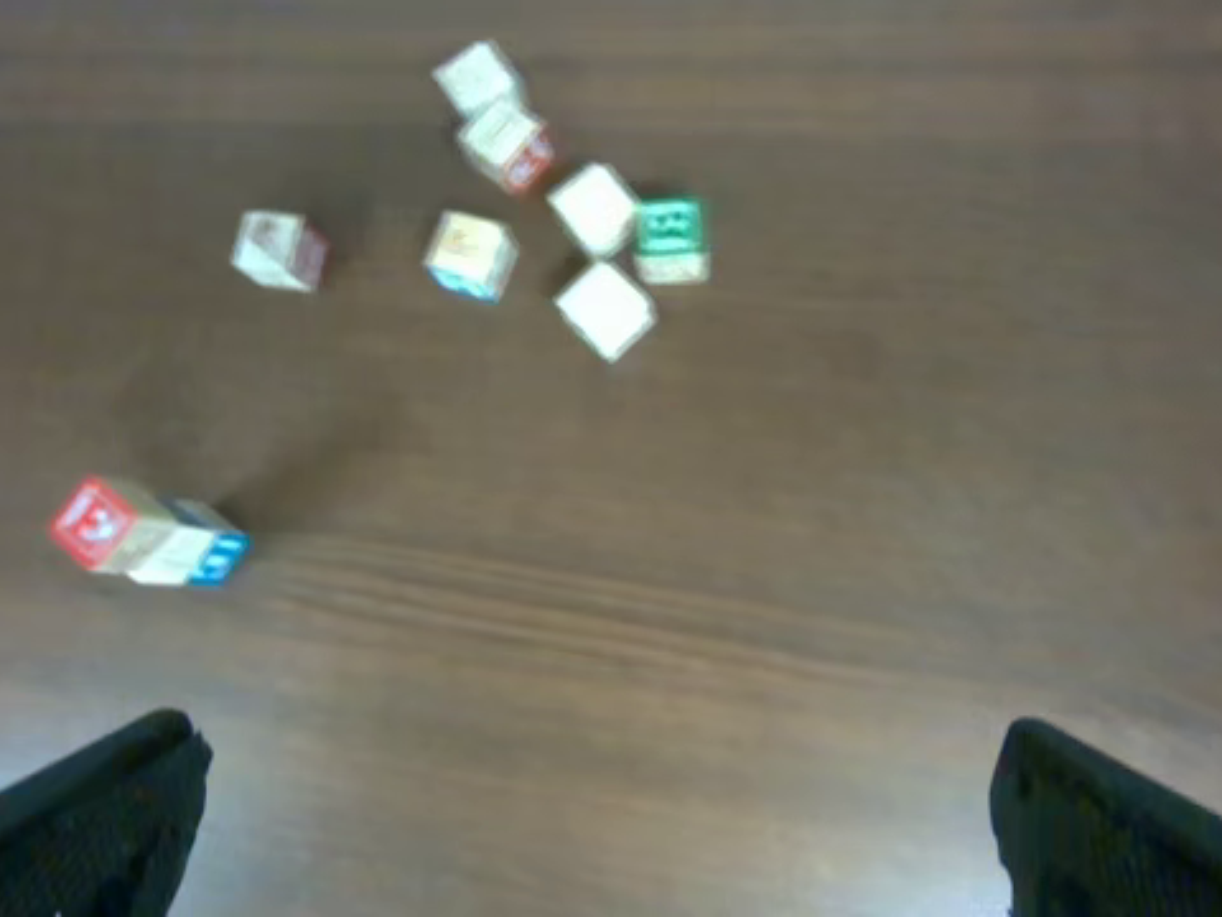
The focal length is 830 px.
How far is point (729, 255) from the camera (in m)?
0.422
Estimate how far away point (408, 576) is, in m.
0.414
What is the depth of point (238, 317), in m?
0.456
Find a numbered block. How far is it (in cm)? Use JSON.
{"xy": [281, 250], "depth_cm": 42.5}
